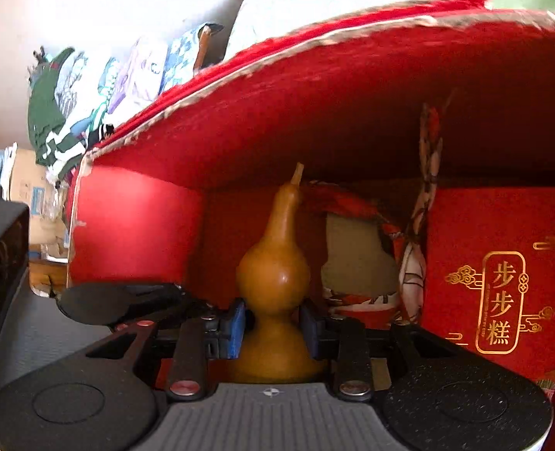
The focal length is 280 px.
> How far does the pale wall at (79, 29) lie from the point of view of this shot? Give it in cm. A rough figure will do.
46cm
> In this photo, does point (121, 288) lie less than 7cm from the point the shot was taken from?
no
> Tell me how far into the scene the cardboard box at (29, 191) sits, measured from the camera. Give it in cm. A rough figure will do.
79cm
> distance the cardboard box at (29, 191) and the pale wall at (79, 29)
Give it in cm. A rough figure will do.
68cm
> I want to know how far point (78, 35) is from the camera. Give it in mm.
478mm
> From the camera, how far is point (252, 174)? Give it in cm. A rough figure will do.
20cm
